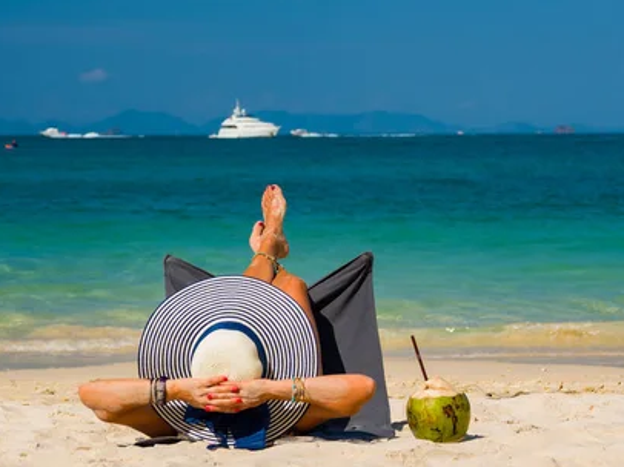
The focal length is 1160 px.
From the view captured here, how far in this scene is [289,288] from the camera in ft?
16.9

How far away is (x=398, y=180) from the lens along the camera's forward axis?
4172 cm

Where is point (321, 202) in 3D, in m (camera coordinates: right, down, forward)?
(0.27, -0.84, 31.06)

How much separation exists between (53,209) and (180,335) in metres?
22.6

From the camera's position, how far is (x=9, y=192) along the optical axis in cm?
3319

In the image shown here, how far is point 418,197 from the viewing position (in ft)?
105

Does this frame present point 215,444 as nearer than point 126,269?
Yes

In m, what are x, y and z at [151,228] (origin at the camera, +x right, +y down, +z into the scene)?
(-3.08, -0.10, 22.37)

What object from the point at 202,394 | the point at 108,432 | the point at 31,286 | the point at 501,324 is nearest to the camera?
the point at 202,394

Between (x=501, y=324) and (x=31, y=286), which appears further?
(x=31, y=286)

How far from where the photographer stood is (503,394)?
271 inches

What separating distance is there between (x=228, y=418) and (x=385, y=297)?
751 centimetres

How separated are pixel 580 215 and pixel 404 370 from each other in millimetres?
17257

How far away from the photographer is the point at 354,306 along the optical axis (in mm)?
5458

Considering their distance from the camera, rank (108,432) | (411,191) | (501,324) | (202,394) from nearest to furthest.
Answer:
(202,394) < (108,432) < (501,324) < (411,191)

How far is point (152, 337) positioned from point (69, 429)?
97 cm

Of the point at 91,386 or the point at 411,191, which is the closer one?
the point at 91,386

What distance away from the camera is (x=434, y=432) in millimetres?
5039

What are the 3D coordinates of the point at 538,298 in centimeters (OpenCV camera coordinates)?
(237, 68, 1214)

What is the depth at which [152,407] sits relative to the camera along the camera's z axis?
483cm

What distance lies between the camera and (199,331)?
15.6ft

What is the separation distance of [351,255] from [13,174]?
30.2 meters

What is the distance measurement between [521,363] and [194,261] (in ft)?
29.6
